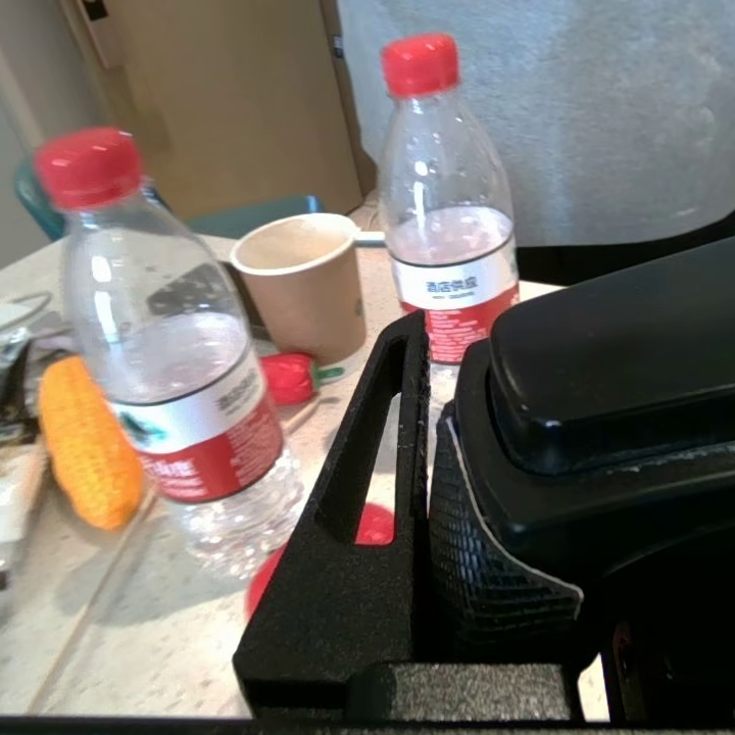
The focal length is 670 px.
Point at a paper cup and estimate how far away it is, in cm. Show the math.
Pixel: (301, 281)
Edges: (241, 277), (360, 293)
Size in the image = √((360 − 241)² + (293 − 277)²) = 120 px
Real size ≈ 7.3 cm
Depth = focal length × real size ÷ size in the image = 670 × 7.3 ÷ 120 = 40.8 cm
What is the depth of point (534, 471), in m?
0.07
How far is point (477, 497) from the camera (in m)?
0.07
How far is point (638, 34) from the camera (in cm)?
47.1
